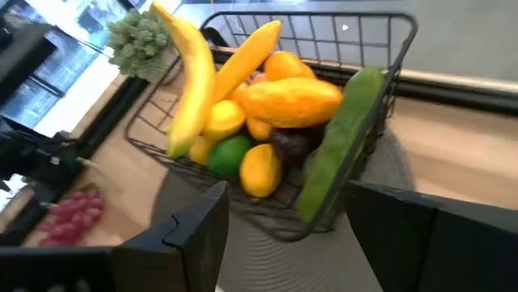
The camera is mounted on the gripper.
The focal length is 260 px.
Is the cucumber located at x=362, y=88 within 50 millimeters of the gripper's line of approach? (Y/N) N
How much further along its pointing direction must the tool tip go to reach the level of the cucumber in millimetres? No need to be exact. The cucumber: 150 millimeters.
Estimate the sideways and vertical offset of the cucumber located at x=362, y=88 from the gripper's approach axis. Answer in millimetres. You'd move 80 millimeters to the right and 21 millimeters up.
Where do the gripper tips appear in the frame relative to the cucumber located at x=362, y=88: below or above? The gripper tips appear below the cucumber located at x=362, y=88 in the frame.
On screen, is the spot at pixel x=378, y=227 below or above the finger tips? In the image, the spot at pixel x=378, y=227 is below the finger tips.
